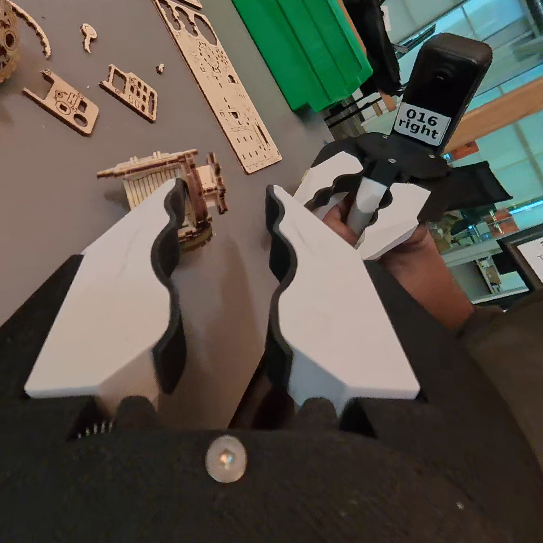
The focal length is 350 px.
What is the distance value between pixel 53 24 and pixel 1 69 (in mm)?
64

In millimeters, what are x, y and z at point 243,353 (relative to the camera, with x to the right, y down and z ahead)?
(-18, 45, 212)

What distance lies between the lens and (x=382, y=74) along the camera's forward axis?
147.7 centimetres

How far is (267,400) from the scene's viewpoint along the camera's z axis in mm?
220

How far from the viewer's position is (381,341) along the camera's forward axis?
7.8 centimetres

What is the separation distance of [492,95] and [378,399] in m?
6.301

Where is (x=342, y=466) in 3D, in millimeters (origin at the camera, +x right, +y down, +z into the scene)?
(9, 26, 56)

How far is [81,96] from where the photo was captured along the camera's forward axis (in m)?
0.155

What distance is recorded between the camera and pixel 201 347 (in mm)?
183

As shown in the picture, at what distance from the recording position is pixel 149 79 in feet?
0.696

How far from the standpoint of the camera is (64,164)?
0.141m

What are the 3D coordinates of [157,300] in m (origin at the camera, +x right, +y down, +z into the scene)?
(-0.027, 0.006, 0.080)

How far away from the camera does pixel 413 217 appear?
0.237 meters

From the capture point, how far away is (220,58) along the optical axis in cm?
31.6
